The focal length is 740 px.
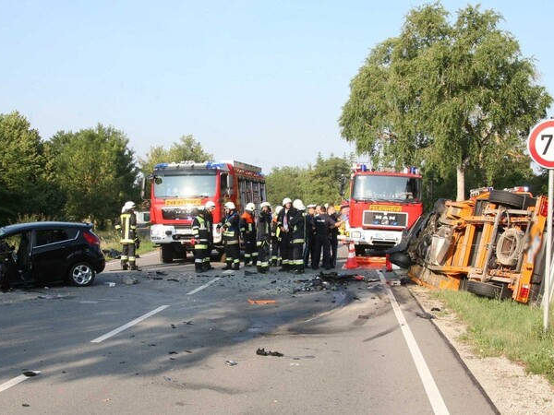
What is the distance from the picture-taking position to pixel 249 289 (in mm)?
15397

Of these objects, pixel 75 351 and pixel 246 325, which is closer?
pixel 75 351

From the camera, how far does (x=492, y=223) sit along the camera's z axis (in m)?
13.9

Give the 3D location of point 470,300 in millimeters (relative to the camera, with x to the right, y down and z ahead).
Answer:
(3407, 1634, 13102)

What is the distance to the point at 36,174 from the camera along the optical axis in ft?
204

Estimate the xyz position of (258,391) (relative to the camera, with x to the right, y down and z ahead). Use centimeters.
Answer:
(-17, 166, 672)

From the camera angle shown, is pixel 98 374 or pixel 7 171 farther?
pixel 7 171

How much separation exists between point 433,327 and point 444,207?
6.79 m

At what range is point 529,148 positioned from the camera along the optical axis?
9.41m

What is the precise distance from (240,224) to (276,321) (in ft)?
30.7

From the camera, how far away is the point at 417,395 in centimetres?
664

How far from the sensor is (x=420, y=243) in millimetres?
17024

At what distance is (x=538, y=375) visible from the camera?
744cm

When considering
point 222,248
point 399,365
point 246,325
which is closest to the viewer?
point 399,365

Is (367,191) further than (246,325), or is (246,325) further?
(367,191)

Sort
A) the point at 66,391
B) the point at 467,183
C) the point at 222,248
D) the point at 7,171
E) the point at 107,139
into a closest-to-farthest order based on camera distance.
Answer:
the point at 66,391 → the point at 222,248 → the point at 467,183 → the point at 7,171 → the point at 107,139

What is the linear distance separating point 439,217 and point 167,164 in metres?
9.90

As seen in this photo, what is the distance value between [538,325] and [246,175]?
56.1 feet

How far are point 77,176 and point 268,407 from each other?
66.5m

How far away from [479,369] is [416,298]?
666 cm

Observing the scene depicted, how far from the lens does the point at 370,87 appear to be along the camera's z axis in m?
45.0

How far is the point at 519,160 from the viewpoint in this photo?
39.3 metres

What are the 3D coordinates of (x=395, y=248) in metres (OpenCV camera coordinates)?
(2.91, 1.01, 18.23)
